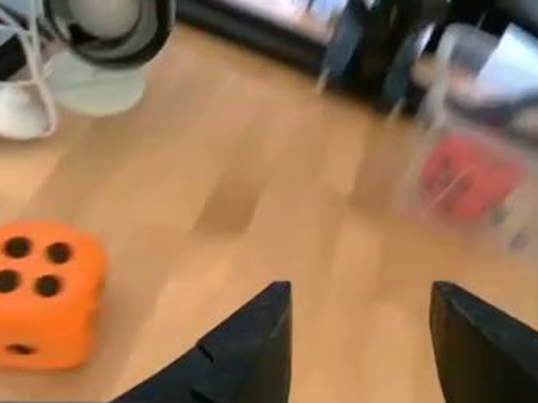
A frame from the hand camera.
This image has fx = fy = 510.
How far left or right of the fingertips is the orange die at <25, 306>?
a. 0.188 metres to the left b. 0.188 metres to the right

a

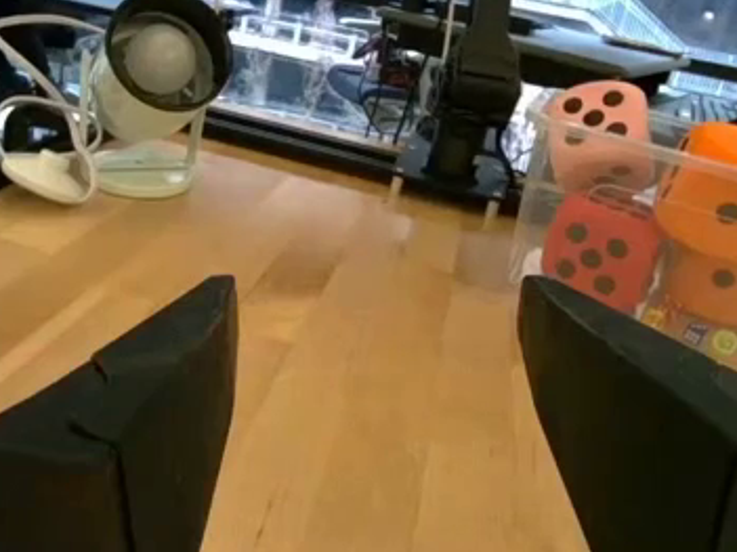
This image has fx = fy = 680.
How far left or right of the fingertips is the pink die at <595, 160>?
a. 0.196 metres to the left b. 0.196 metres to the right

b

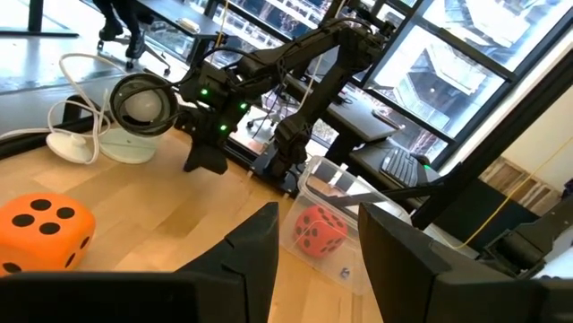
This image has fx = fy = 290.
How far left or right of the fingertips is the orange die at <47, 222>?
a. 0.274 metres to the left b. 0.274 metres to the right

a

